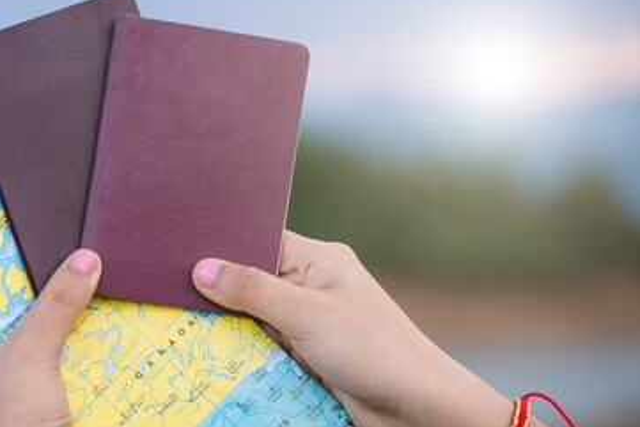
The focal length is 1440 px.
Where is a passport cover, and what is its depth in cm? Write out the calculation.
Position in the image: (41, 117)
Edge pixels: (34, 287), (48, 15)
Size in the image = sqrt((48 - 34)**2 + (287 - 15)**2) = 272 px
Real size ~ 12.0 cm
Depth = focal length * real size / size in the image = 1440 * 12.0 / 272 = 63.5 cm
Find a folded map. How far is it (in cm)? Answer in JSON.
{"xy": [123, 357], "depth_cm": 63.6}
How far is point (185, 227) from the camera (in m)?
0.63
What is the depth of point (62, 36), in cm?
63.6
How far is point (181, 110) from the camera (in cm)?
63.3
